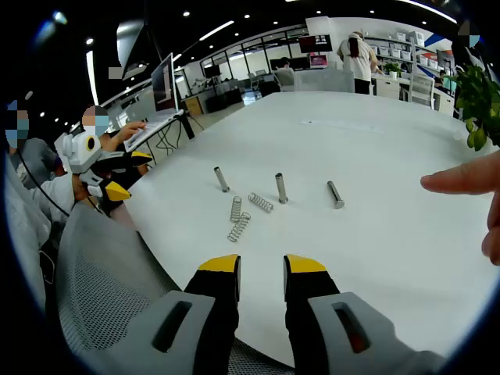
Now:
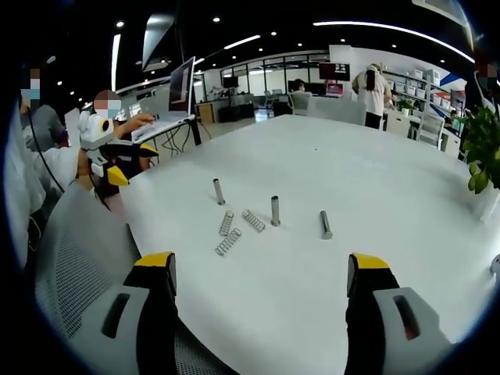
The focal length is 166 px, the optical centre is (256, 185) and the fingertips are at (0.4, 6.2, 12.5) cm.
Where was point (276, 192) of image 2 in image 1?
[278, 169]
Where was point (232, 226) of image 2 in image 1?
[241, 211]
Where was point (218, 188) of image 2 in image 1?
[220, 176]
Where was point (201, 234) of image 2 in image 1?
[212, 225]
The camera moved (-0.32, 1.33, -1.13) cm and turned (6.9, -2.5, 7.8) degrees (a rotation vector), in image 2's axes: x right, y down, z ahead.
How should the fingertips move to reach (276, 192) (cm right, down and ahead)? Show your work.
Same point in image 1: (278, 169)
Lens distortion: small
Without the rotation = (278, 169) rotated by (-6.9, 2.5, -7.8) degrees = (284, 186)
Shift in x = 284 - 276 = 8 px, too small to triangulate
Depth by eye: about 36.1 cm
Right of the camera = (x - centre x) * depth / focal length = (276 - 256) * 36.1 / 166 = 4.3 cm
Down from the camera = (y - centre y) * depth / focal length = (192 - 185) * 36.1 / 166 = 1.5 cm
Offset = (right, down, depth) - fingertips = (4.3, 1.5, 36.1) - (0.4, 6.2, 12.5) = (3.9, -4.7, 23.6) cm
Between the fingers? no
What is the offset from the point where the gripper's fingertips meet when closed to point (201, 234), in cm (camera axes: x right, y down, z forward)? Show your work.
Same point in image 1: (212, 225)
Lens distortion: too large to triangulate
Depth by eye: about 27.4 cm
Right of the camera: about -9.6 cm
Down from the camera: about 8.8 cm
Offset = (right, down, depth) - fingertips = (-9.6, 8.8, 27.4) - (0.4, 6.2, 12.5) = (-10.0, 2.6, 14.9) cm
Between the fingers? no
